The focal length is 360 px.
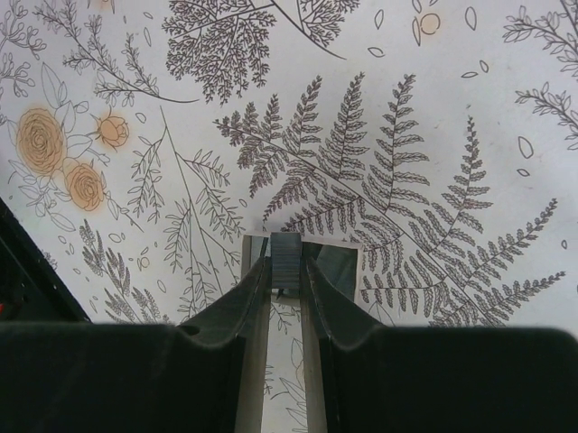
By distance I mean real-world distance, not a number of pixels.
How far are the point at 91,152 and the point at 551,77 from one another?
0.713 ft

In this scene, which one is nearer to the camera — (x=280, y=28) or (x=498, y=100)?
(x=498, y=100)

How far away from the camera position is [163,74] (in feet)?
0.573

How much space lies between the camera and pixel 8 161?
8.71 inches

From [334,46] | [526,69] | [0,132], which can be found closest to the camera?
[526,69]

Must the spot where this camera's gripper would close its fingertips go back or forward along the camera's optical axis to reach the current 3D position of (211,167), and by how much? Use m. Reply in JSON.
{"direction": "forward", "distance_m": 0.026}

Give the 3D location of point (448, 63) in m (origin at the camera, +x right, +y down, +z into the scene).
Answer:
(0.061, -0.060, 0.134)

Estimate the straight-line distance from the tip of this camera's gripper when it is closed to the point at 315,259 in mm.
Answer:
14

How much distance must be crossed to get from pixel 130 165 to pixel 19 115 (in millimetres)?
86

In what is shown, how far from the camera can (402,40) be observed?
0.452ft

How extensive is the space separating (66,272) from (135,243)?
0.062 m

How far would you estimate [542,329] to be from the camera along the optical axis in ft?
0.113

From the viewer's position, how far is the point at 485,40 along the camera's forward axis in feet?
0.423

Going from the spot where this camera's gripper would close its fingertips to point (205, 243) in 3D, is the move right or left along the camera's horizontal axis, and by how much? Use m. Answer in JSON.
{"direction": "left", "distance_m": 0.042}

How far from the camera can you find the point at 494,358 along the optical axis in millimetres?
32

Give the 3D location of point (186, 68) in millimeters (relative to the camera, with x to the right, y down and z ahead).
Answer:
(-50, -74, 170)

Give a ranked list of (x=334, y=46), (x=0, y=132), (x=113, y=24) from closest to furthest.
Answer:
(x=334, y=46) → (x=113, y=24) → (x=0, y=132)

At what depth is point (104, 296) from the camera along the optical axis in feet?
0.703

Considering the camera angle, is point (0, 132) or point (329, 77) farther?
point (0, 132)

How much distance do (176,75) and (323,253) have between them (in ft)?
0.367

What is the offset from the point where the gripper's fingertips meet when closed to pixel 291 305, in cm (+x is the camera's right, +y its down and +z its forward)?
(0.2, 2.2, 2.3)

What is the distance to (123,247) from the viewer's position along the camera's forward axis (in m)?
0.203

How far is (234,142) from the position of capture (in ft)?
0.553

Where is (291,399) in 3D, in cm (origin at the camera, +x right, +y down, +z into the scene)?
(0.1, 9.3, 18.4)

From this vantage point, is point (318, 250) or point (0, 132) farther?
point (0, 132)

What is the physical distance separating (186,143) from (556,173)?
159 millimetres

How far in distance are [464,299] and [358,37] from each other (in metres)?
0.116
